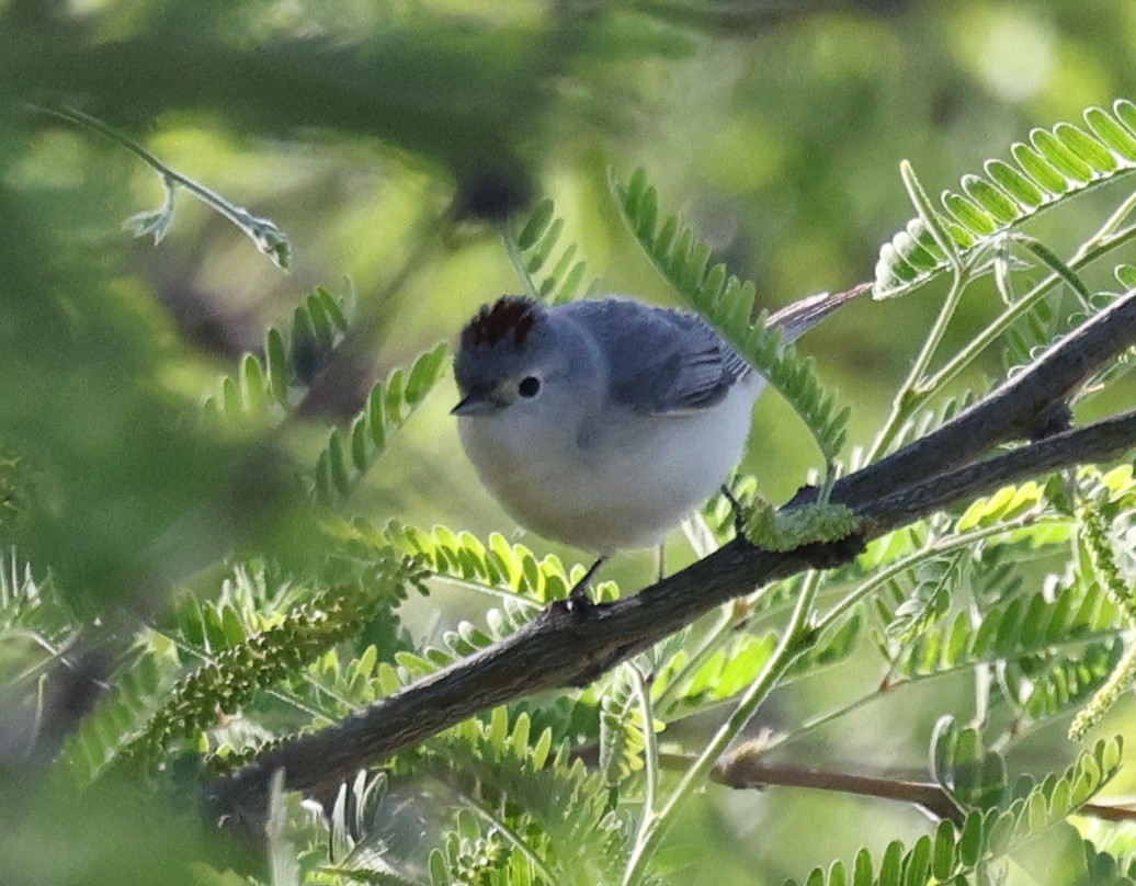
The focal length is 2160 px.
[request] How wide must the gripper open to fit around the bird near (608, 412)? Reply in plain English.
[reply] The breadth of the bird near (608, 412) is about 4.7 centimeters.
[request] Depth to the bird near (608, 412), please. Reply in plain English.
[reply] In this image, the depth of the bird near (608, 412) is roughly 41.5 centimeters.
